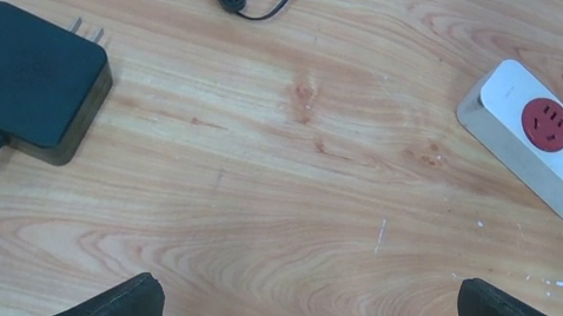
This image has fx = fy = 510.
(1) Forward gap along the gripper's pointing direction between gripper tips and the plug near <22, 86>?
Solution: 124 mm.
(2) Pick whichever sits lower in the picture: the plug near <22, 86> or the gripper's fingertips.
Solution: The gripper's fingertips.
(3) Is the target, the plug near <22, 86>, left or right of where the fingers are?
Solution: Left.
